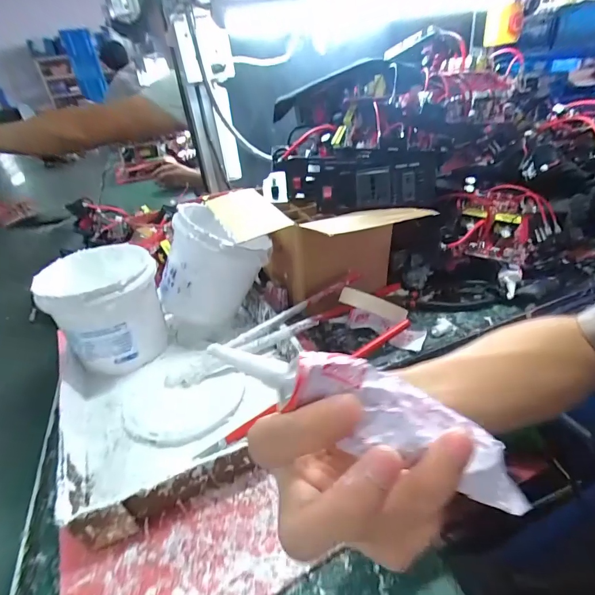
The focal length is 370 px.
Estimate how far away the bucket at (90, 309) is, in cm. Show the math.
Edge pixels: (36, 305), (161, 305)
Real size ~ 15.1 cm
Size in pixels = 161 - 36 = 125 px
Distance = focal length * real size / size in pixels = 370 * 15.1 / 125 = 44.7 cm
